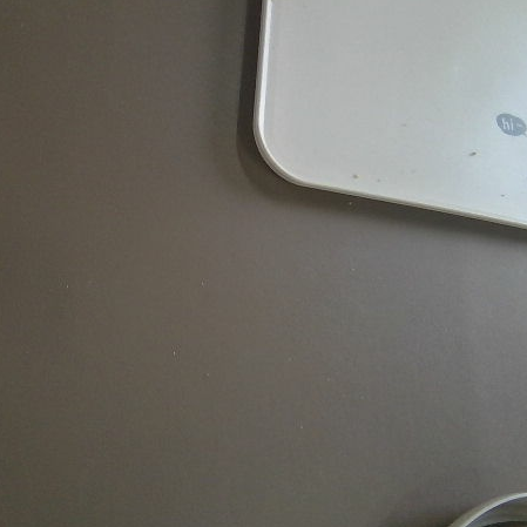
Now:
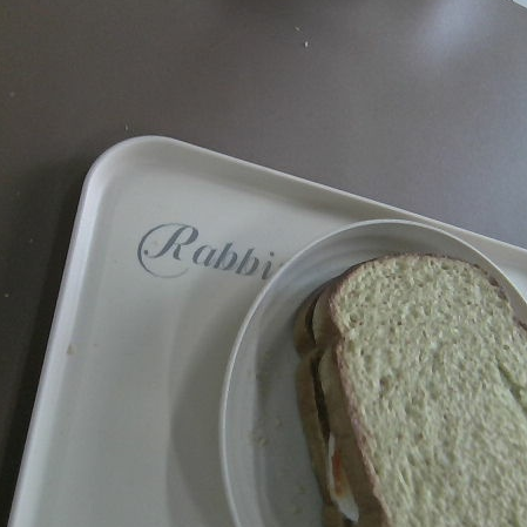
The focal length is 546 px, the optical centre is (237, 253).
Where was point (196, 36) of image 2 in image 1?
out of view
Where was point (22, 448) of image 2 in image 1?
[254, 50]
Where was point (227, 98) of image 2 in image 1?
out of view
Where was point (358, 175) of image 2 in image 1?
out of view
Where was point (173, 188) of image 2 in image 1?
out of view
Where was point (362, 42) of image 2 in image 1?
out of view
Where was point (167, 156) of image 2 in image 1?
out of view
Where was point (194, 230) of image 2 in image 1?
out of view
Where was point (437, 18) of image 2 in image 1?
out of view
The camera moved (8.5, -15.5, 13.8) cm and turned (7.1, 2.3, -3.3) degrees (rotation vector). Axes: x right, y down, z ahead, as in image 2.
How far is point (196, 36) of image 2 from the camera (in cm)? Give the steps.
In image 1: out of view, so can't triangulate
Depth by eye ≈ 28.7 cm
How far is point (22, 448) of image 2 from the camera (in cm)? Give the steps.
In image 1: (254, 50)
Lens distortion: small
Without the rotation = (254, 50) rotated by (-7.1, -2.3, 3.3) degrees = (241, 125)
Disparity in y = 125 − 448 = -323 px
Pixels from centre = 125 − 253 = -128 px
Depth = (focal length × move down − pixels from centre × move ahead) / disparity = (546 × (-15.5) − (-128) × 13.8) / (-323) = (-8463 − (-1766.4)) / (-323) = -6696.6 / (-323) = 20.7 cm
